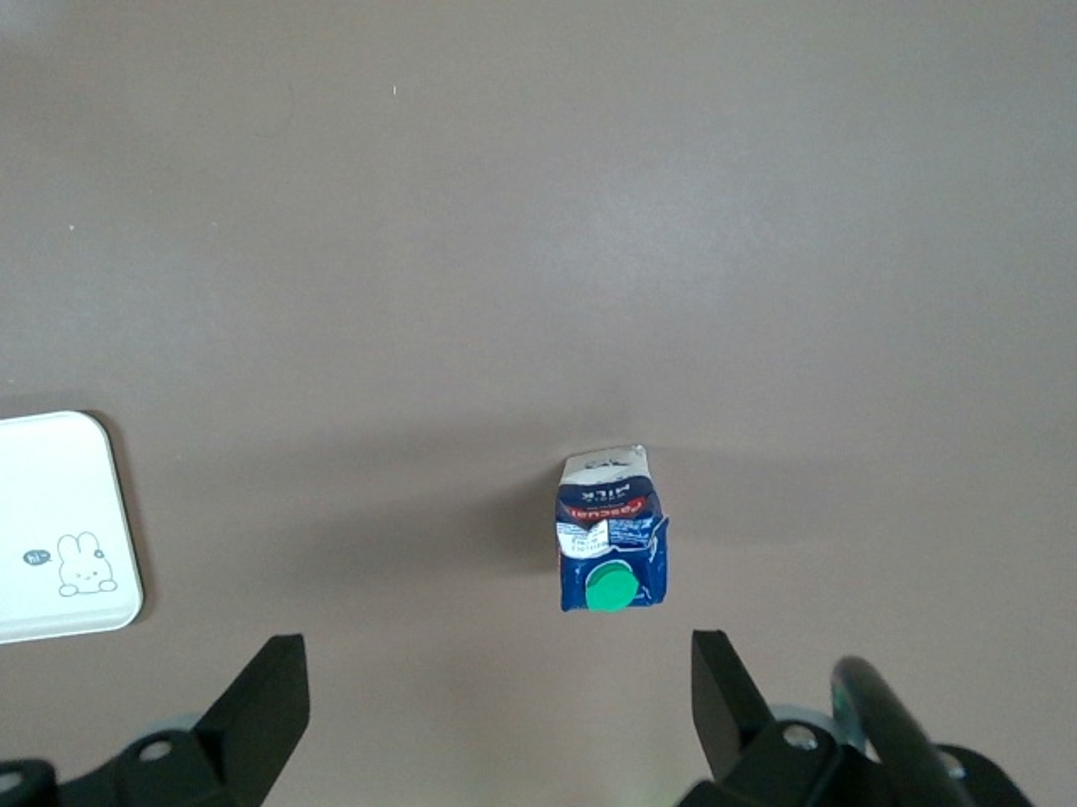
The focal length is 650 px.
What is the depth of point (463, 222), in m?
0.576
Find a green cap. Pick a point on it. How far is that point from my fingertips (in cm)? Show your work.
Where the fingertips would meet: at (499, 643), depth ≈ 16.4 cm
Green cap: at (611, 584), depth ≈ 40.8 cm
Ahead = object depth − fingertip depth = 40.8 − 16.4 = 24.4 cm
Right of the fingertips ≈ 5.4 cm
Down from the fingertips ≈ 5.2 cm
Total distance = √(ahead² + right² + down²) = √(24.4² + 5.4² + 5.2²) = 25.5 cm
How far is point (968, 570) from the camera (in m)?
0.603
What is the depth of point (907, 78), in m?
0.541
